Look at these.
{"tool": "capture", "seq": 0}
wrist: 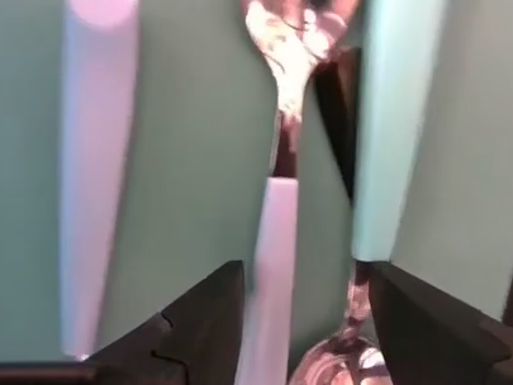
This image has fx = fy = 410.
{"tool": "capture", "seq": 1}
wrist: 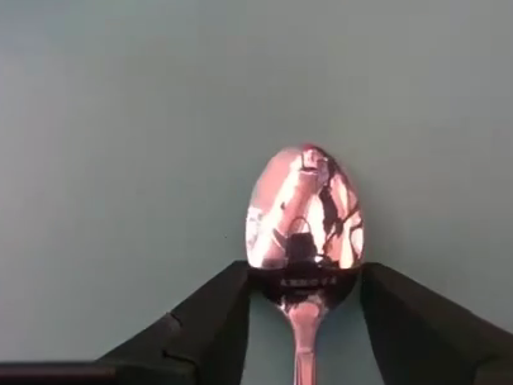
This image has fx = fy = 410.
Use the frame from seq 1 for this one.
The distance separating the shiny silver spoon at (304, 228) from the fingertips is 2 centimetres.
